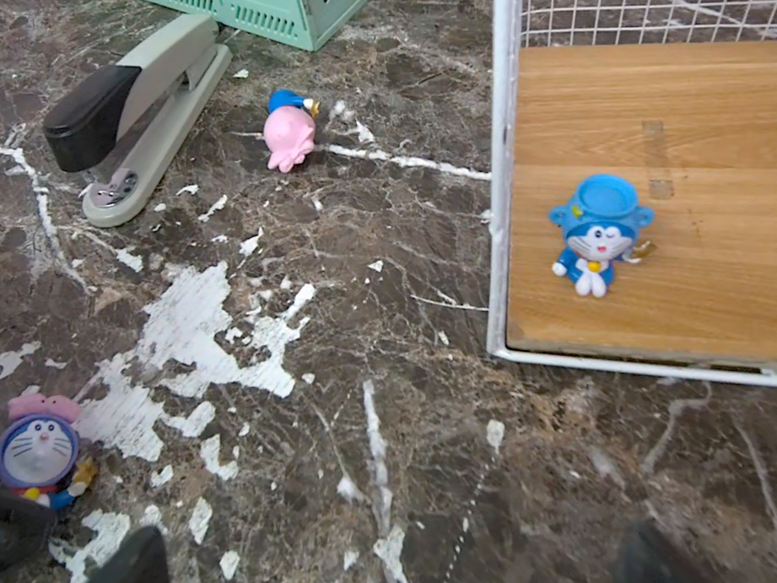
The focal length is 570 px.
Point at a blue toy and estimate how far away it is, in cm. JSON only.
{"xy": [601, 220], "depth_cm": 21.4}
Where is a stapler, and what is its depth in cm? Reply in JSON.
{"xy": [173, 69], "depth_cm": 35.2}
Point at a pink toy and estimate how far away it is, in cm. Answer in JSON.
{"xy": [291, 121], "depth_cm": 31.7}
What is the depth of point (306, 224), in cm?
30.6
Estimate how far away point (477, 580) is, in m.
0.20
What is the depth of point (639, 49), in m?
0.33
